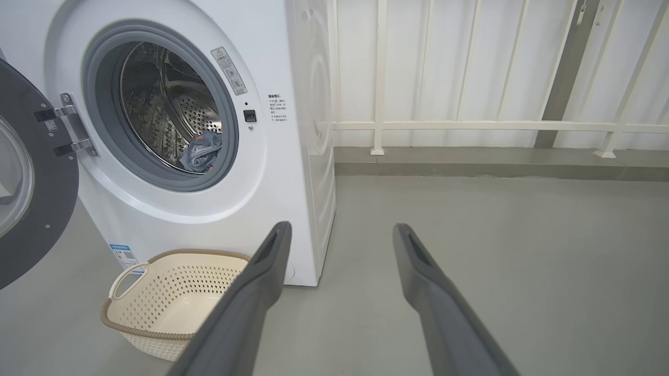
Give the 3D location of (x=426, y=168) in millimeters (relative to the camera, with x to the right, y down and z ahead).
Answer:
(462, -86, 1260)

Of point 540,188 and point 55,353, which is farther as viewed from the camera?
point 540,188

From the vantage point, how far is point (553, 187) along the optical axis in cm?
107.2

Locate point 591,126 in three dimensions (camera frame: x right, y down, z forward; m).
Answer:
(1.194, -0.278, 1.127)

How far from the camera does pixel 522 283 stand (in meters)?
0.64

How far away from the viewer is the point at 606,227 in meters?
0.81

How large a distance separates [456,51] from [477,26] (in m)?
0.12

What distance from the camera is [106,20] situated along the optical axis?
1.321 ft

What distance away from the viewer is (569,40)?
1.04m

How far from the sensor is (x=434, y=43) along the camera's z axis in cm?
108.6

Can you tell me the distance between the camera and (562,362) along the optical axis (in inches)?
18.23

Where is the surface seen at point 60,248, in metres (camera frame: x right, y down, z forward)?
(-0.936, 0.213, 0.832)

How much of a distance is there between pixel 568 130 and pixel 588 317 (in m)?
1.09

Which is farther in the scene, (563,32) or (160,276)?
(563,32)

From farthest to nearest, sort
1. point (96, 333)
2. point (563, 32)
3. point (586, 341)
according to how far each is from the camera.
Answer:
point (563, 32) > point (96, 333) > point (586, 341)

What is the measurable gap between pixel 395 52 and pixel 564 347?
112.7cm

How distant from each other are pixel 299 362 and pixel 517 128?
1334 mm

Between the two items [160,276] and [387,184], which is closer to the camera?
[160,276]

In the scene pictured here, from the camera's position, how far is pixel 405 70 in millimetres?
1146

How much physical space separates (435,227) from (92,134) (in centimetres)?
95.8

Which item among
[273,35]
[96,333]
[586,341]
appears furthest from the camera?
[96,333]

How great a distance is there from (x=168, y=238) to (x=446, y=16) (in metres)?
1.27

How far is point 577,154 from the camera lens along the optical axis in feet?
3.98
